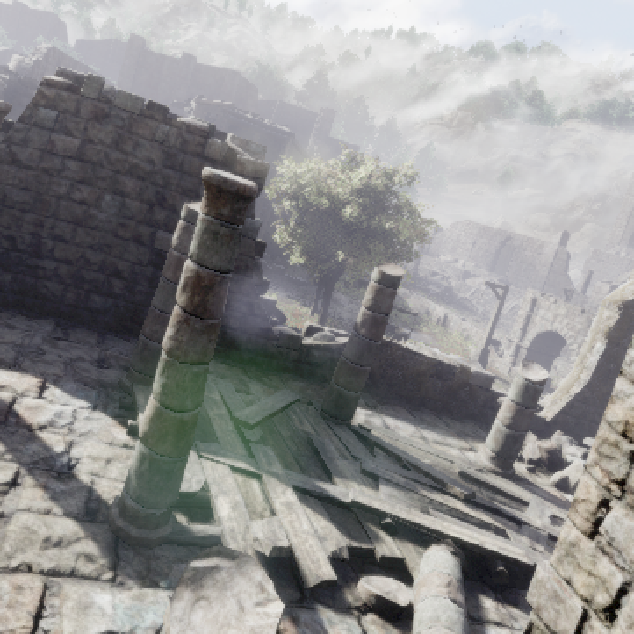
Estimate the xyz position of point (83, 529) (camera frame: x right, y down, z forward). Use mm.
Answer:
(-2472, 2162, 6190)

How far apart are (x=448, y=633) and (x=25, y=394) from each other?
620 centimetres

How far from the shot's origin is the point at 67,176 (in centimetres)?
1058

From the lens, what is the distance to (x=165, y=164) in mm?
11014

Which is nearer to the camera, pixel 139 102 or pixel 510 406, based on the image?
pixel 139 102

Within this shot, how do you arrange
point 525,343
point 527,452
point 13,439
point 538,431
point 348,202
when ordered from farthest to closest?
point 525,343, point 348,202, point 538,431, point 527,452, point 13,439

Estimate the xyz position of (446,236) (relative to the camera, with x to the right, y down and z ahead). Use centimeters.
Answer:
(1402, -924, 6180)

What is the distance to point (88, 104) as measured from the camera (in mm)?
10284

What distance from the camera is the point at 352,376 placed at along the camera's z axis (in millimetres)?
10590

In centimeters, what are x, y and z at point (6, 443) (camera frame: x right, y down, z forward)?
(-384, 150, 703)

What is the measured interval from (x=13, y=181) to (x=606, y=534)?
1082cm

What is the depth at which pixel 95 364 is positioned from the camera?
10001 millimetres

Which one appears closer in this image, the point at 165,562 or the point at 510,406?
the point at 165,562

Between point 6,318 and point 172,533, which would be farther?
point 6,318

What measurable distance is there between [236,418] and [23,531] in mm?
3739

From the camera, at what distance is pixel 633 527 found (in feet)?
12.4

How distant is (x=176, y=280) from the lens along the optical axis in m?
9.06

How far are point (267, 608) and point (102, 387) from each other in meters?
7.14

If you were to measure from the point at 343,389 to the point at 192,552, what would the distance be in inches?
185

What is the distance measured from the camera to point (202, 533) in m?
6.66

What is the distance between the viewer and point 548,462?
13.1 meters

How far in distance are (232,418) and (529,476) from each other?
681cm

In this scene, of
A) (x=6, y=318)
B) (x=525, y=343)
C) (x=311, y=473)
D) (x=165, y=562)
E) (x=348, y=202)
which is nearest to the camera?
(x=165, y=562)
